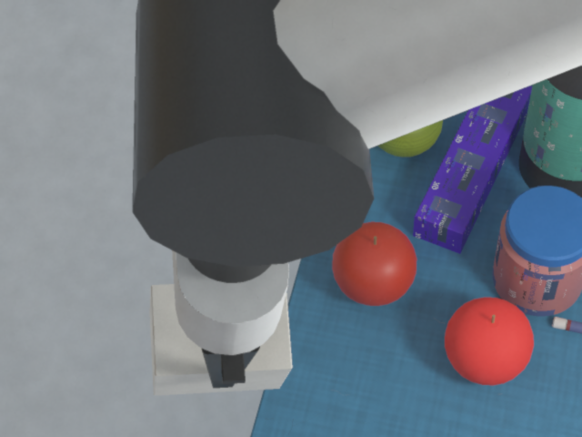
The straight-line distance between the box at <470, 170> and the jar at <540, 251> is 14.5 cm.
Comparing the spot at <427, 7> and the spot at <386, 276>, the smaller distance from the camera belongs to the spot at <427, 7>.
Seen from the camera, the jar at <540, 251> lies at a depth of 107.8 cm.
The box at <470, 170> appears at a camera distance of 119.9 cm.
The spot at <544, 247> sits 108.0 cm from the camera.
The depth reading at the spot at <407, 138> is 120.6 cm.
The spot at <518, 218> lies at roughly 109.6 cm from the camera.
